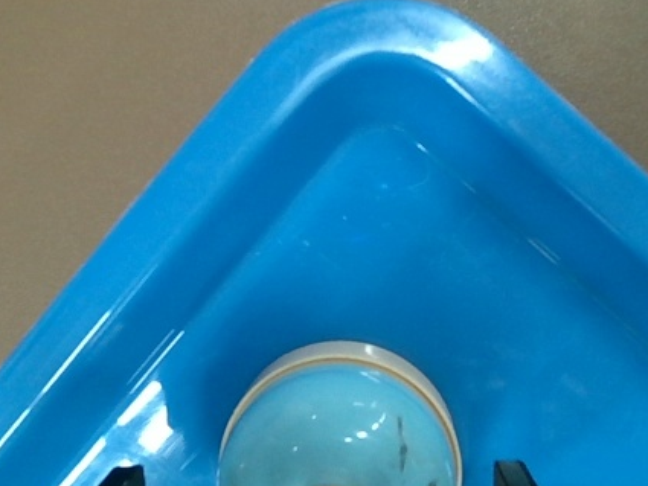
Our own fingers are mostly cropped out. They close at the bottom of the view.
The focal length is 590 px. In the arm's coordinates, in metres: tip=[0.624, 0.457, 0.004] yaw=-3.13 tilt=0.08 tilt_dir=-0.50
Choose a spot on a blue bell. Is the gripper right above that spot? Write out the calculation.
Blue bell: pixel (340, 474)
Where the gripper would land: (319, 474)
Error right in the picture ≈ 0.009 m
Error up in the picture ≈ 0.014 m
Picture right, in the arm's axes = (cos(yaw), sin(yaw)) = (cos(-3.13), sin(-3.13)) = (-1.000, -0.012)
Picture up, in the arm's axes = (-sin(yaw), cos(yaw)) = (0.012, -1.000)
Move = error right × picture right + error up × picture up = 0.009 × (-1.000, -0.012) + 0.014 × (0.012, -1.000) = (-0.009, -0.014) m
Target = tip + move = (0.624, 0.457) + (-0.009, -0.014) = (0.615, 0.443) m
Distance to move = √((-0.009)² + (-0.014)²) = 0.017 m
Lined up (within 0.02 m)? 0.017 < 0.02, so yes
